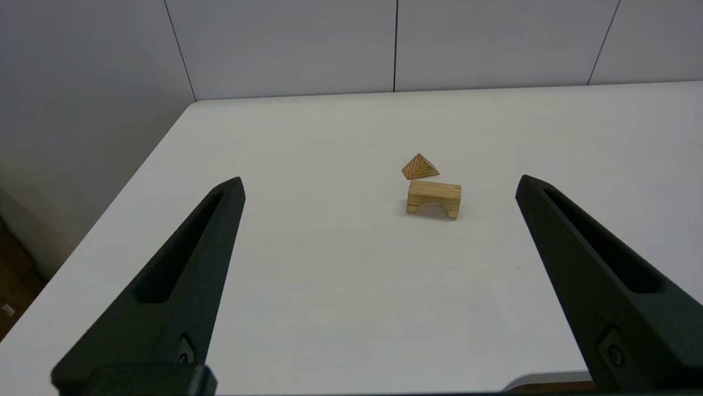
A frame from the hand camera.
Of point (43, 25) and point (542, 385), the one in front from the camera's view is point (542, 385).
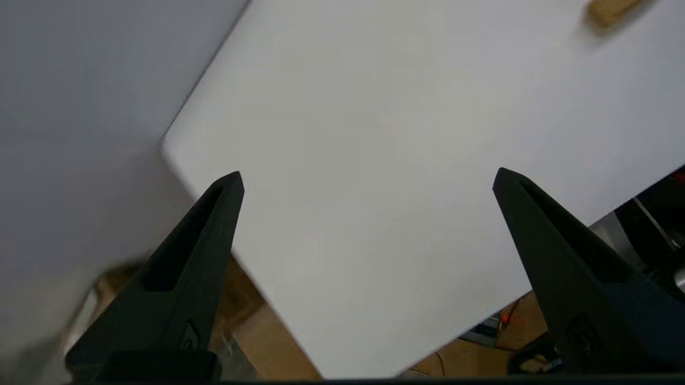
Of point (667, 333) and point (563, 251), the one in front from the camera's view is point (667, 333).
